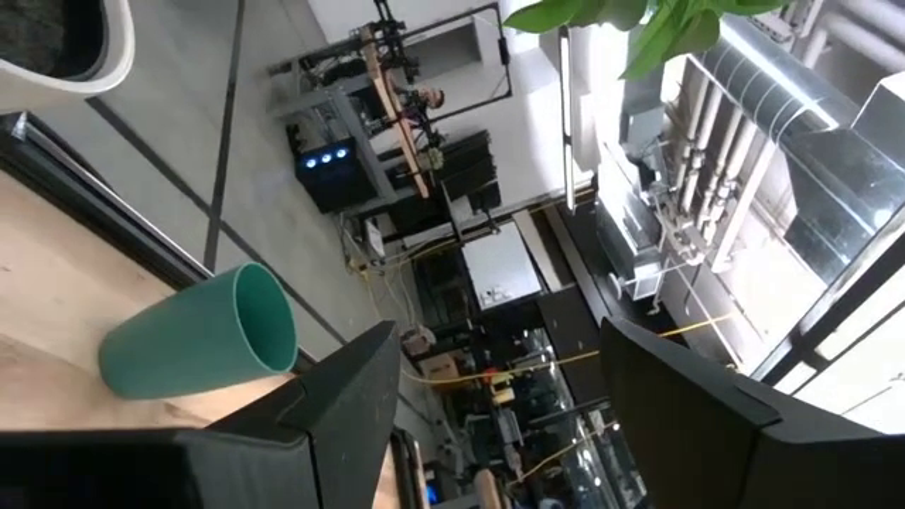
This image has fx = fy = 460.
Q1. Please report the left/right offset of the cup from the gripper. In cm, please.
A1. left by 16.8 cm

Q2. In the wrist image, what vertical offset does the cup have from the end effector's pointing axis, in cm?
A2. down by 8.5 cm

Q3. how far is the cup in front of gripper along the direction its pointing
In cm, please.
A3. approx. 14.6 cm

